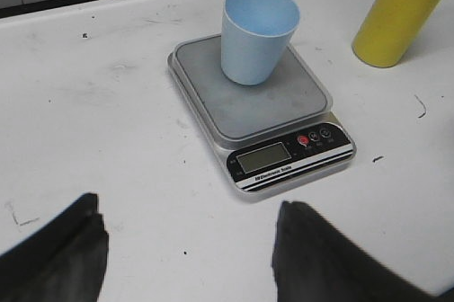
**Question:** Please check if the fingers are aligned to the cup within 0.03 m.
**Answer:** No.

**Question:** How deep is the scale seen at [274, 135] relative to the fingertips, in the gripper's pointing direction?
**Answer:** 0.330 m.

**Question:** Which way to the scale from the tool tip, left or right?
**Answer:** Right.

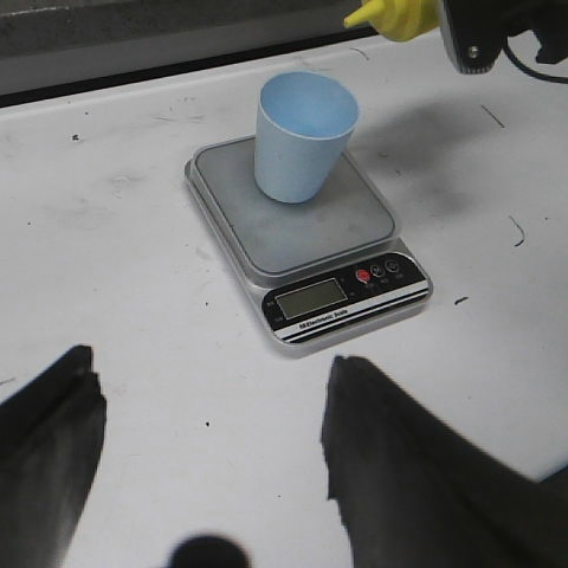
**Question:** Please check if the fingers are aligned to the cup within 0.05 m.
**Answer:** No.

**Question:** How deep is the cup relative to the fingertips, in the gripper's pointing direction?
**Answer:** 0.371 m.

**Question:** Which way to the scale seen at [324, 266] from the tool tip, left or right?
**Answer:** Right.

